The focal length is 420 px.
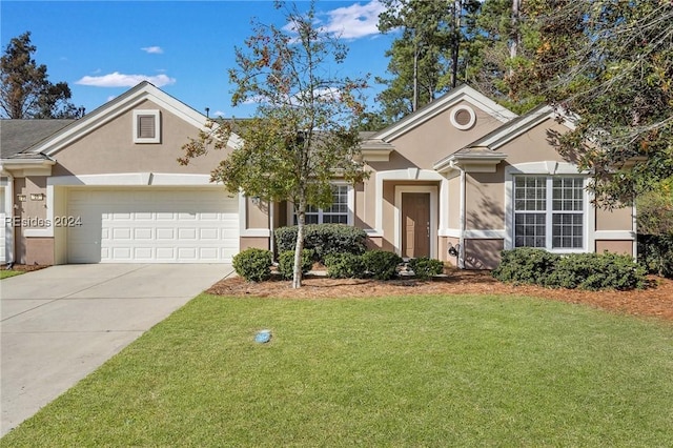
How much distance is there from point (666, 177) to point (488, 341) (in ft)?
18.3

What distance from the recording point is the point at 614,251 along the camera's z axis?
11.7m

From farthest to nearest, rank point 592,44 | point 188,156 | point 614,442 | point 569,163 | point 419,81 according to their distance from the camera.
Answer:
point 419,81 → point 569,163 → point 188,156 → point 592,44 → point 614,442

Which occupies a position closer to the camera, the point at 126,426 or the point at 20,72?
the point at 126,426

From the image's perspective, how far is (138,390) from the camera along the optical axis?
4367 mm

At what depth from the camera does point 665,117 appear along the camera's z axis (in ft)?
25.7

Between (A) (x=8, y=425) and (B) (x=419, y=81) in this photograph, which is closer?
(A) (x=8, y=425)

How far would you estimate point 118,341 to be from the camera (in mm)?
6023

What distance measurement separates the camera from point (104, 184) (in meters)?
13.0

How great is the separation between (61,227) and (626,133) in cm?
1482

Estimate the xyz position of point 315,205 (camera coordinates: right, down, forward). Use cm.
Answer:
(-47, -42, 966)

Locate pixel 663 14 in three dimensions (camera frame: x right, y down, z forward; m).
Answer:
(5.22, -3.35, 6.79)

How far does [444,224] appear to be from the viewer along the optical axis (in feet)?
44.2

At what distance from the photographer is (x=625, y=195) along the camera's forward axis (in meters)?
9.16

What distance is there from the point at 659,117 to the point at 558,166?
3667 mm

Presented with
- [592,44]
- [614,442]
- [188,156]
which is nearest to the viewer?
[614,442]

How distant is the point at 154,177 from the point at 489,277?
33.0 feet

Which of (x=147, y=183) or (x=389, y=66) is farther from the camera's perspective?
(x=389, y=66)

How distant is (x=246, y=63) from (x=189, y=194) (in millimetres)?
5959

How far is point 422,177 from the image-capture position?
13.7m

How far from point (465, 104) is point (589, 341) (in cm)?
983

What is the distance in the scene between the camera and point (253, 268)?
9953 mm

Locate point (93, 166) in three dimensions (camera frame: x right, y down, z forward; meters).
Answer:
(-7.41, -1.74, 12.92)
